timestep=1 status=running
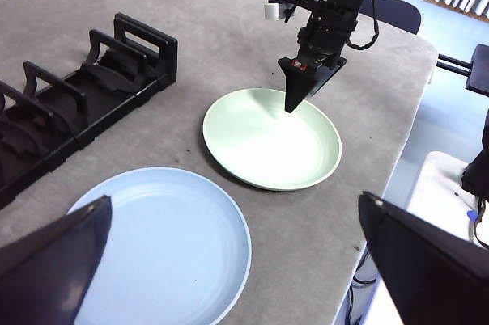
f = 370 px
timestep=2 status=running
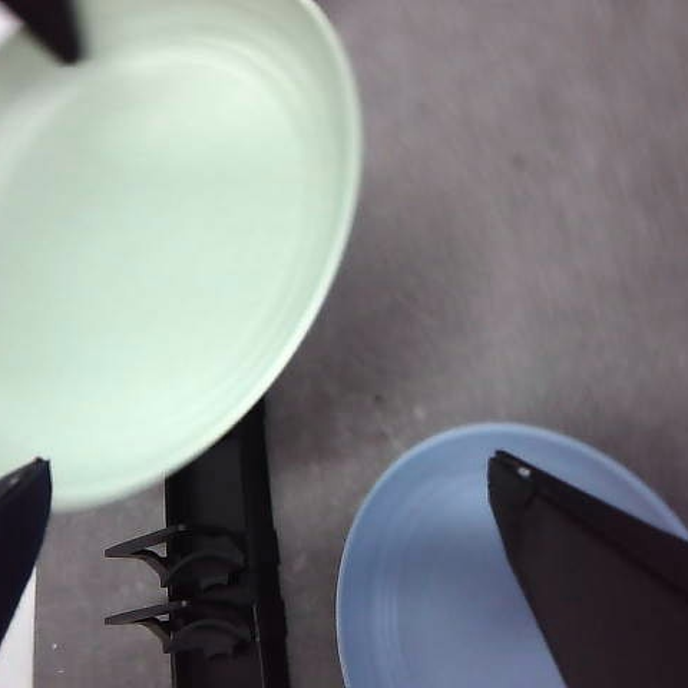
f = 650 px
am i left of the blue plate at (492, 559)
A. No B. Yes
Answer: B. Yes
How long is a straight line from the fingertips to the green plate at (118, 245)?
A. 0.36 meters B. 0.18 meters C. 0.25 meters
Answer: B. 0.18 meters
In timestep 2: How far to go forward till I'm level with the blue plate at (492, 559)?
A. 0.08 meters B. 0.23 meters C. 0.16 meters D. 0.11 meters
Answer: C. 0.16 meters
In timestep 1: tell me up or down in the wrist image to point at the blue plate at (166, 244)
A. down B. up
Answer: A. down
